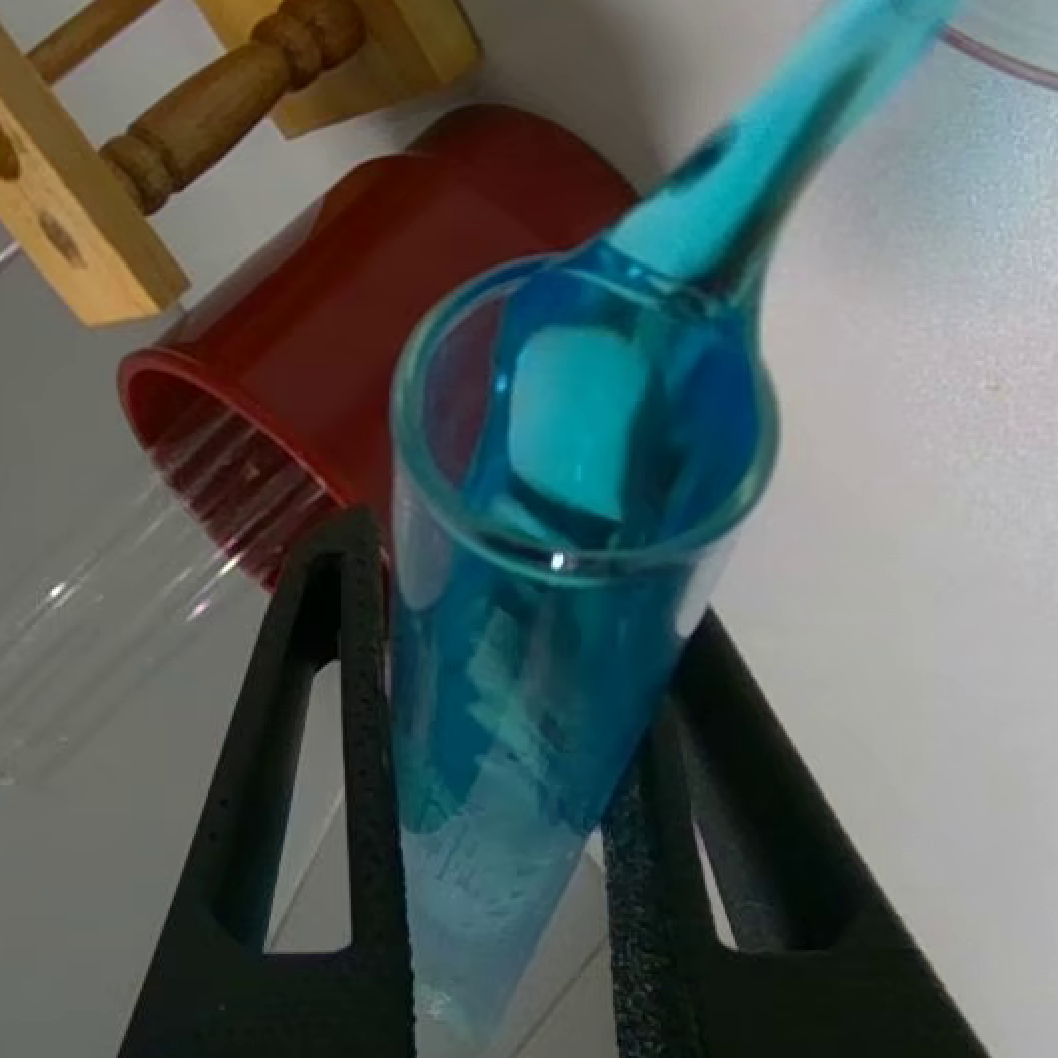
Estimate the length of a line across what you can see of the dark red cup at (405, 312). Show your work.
Real span ≈ 10.7 cm
Endpoints: (182, 498), (597, 154)
Span in pixels = √((597 − 182)² + (498 − 154)²) = 539 px
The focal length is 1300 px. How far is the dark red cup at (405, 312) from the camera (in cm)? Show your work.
Depth = focal length × real span / span in pixels = 1300 × 10.7 / 539 = 25.8 cm
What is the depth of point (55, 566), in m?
0.45
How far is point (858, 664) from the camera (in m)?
0.32
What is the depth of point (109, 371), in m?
0.44
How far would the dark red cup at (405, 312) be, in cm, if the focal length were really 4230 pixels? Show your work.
Depth = focal length × real span / span in pixels = 4230 × 10.7 / 539 = 84.0 cm
